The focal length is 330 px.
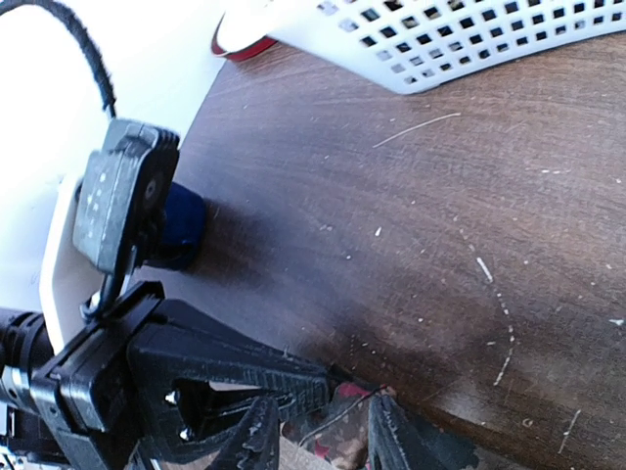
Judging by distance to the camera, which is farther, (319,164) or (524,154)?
(319,164)

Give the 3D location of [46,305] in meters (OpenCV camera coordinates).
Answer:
(-0.105, 0.028, 0.097)

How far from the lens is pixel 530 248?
117 millimetres

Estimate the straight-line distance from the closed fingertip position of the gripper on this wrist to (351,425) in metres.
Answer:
0.04

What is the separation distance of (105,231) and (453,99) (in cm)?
17.6

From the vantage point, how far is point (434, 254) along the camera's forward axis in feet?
0.48

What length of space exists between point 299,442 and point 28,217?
17.78 inches

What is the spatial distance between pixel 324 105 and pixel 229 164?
0.12 metres

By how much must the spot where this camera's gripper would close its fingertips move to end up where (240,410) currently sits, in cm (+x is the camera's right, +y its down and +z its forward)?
(-3.5, 2.3, 3.6)

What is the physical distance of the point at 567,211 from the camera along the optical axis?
10.9cm

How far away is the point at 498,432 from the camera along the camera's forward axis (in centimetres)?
10.1

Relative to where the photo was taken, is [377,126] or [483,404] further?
[377,126]

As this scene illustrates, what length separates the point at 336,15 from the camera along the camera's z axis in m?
0.11

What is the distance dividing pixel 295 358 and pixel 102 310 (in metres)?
0.09

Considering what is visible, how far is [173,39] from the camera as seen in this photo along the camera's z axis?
1.363 feet

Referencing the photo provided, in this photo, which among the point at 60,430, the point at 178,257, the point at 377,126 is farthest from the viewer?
the point at 178,257

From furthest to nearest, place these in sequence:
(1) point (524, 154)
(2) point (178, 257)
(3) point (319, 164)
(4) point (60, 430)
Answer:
(2) point (178, 257), (3) point (319, 164), (1) point (524, 154), (4) point (60, 430)

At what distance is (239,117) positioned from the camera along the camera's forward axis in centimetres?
32.8

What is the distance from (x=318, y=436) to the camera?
0.12 m

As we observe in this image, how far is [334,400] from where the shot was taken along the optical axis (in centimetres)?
12.7

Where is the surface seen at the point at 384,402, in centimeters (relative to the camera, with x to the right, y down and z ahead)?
(1.9, 4.8, 8.3)

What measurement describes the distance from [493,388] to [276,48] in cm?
36.7

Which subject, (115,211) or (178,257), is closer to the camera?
(115,211)

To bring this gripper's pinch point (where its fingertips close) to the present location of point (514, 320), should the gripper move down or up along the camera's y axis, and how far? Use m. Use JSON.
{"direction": "up", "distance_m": 0.020}

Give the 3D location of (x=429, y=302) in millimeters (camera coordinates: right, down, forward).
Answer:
(50, 31, 141)

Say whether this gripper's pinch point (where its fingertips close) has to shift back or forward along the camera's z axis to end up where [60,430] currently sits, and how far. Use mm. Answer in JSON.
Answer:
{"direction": "back", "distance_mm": 18}

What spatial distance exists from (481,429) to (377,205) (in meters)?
0.12
